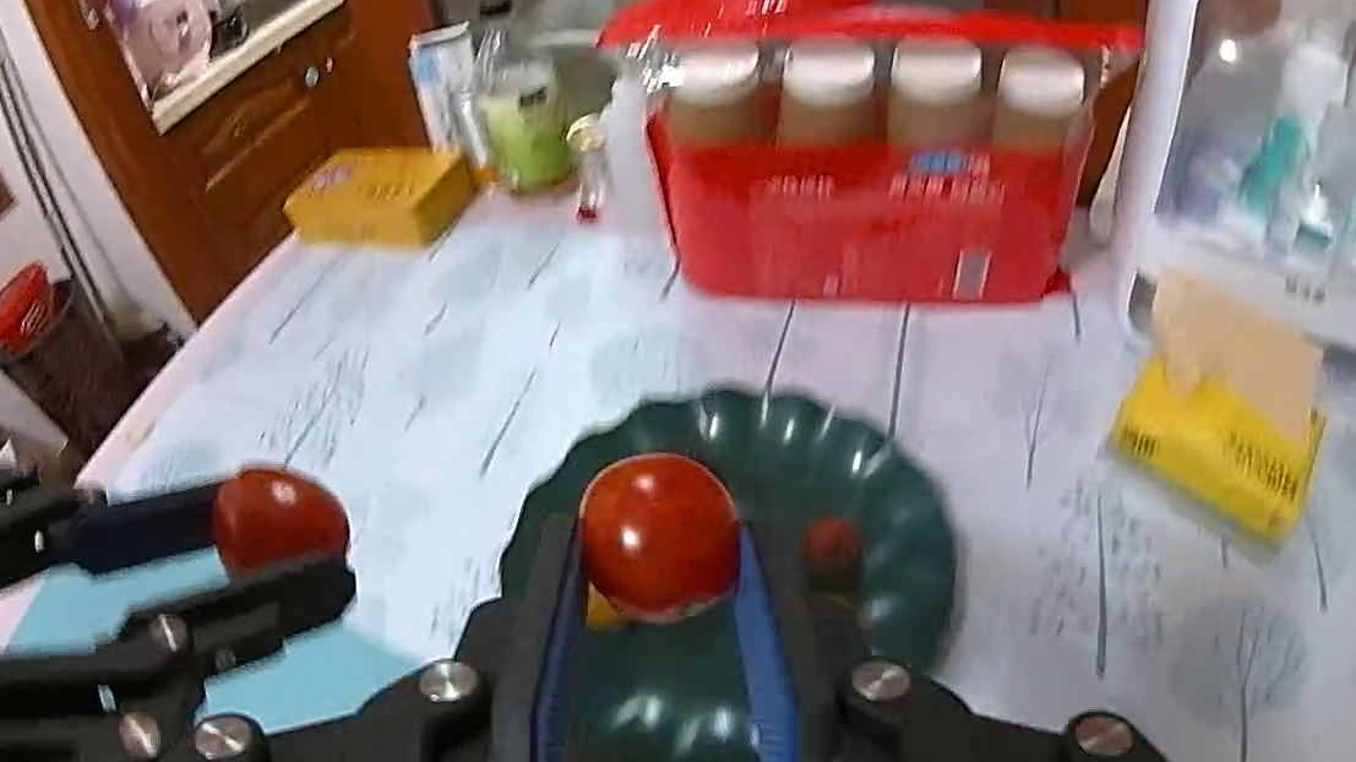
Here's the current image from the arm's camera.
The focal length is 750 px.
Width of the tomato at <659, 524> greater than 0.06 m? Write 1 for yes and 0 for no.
0
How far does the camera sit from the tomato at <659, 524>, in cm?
11 cm
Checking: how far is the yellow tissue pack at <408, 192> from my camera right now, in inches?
26 in
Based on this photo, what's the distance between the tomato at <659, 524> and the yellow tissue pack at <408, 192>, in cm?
62 cm
